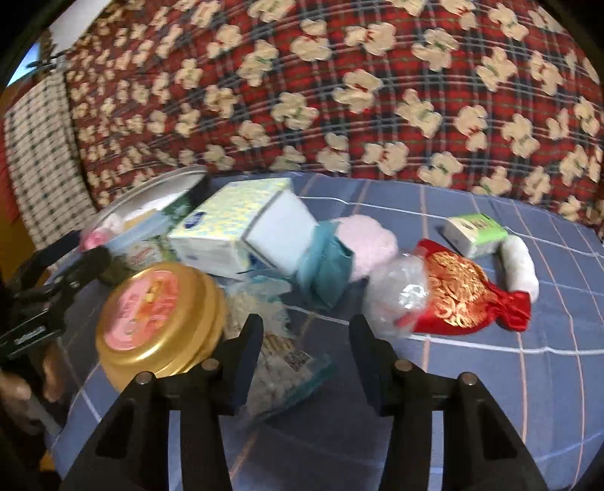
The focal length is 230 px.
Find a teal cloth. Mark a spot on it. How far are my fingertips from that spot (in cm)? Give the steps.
Where the fingertips would meet: at (306, 324), depth ~ 12.9 cm
Teal cloth: at (324, 271), depth ~ 16.6 cm
Forward = object depth - fingertip depth = 16.6 - 12.9 = 3.7 cm
Right of the fingertips ~ 1.3 cm
Down from the fingertips ~ -2.8 cm
Total distance = sqrt(forward**2 + right**2 + down**2) = sqrt(3.7**2 + 1.3**2 + (-2.8)**2) = 4.8 cm
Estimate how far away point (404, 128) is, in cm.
30.0
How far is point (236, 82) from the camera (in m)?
0.30
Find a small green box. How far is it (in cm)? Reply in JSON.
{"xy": [476, 236], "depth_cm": 18.7}
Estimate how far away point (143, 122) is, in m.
0.41
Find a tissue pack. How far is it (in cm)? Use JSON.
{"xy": [269, 237], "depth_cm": 18.1}
